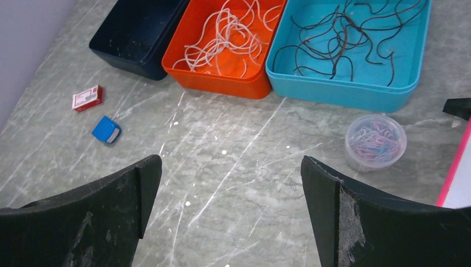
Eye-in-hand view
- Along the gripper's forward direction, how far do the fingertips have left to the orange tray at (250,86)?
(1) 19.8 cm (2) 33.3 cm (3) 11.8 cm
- (1) 19.8 cm
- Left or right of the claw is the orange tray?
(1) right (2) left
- (1) right
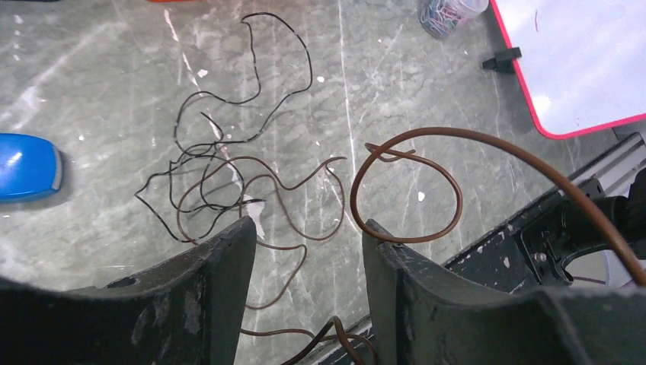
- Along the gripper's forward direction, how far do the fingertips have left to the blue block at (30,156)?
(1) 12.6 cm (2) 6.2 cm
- (2) 6.2 cm
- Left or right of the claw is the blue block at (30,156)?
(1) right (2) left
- (2) left
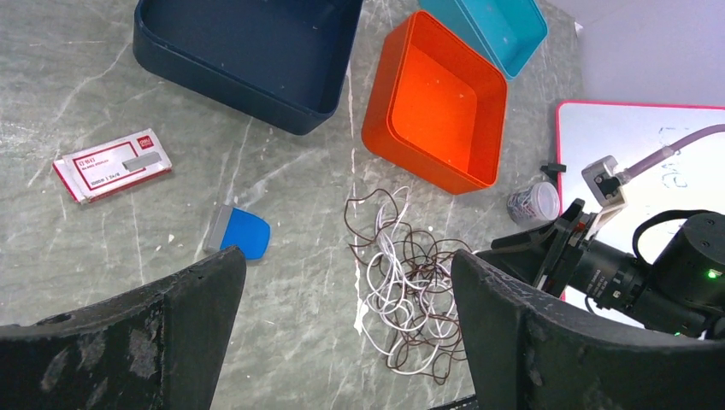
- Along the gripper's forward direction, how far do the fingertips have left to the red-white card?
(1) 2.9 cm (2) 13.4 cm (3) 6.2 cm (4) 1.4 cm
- (2) 13.4 cm
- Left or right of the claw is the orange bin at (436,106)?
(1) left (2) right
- (2) right
